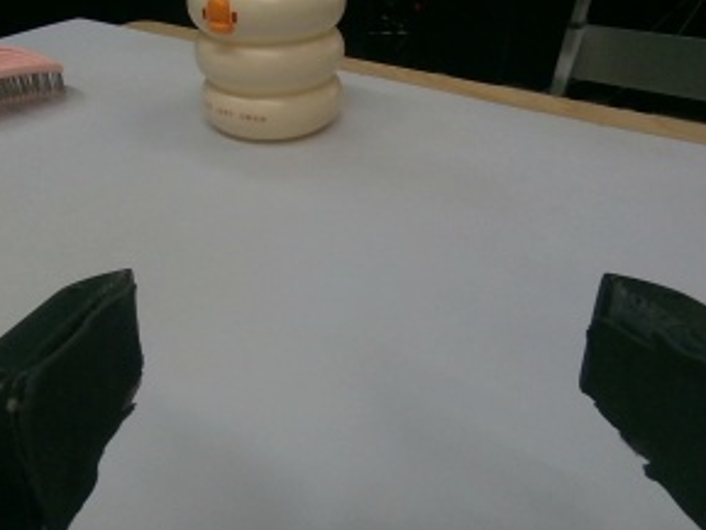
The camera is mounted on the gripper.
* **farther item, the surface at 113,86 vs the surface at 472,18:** the surface at 472,18
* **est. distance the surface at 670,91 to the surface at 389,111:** 147.1 centimeters
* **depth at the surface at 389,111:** 41.2 centimeters
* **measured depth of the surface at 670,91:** 155.5 centimeters
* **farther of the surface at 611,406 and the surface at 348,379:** the surface at 348,379
